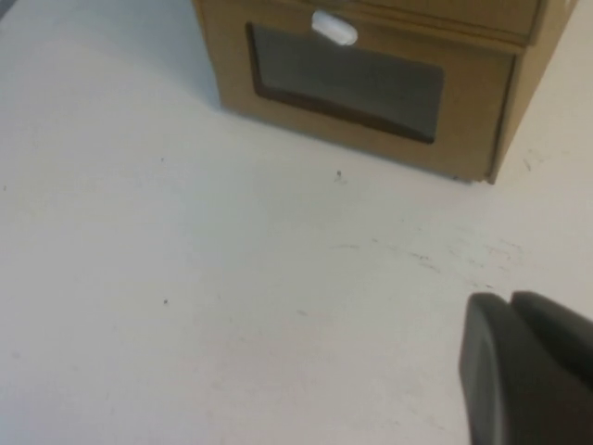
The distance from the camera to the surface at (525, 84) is 443mm.
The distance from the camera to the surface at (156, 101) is 646mm.
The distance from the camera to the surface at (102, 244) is 537mm.
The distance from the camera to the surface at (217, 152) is 582mm.
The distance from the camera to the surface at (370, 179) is 527mm.
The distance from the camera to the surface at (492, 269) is 451mm.
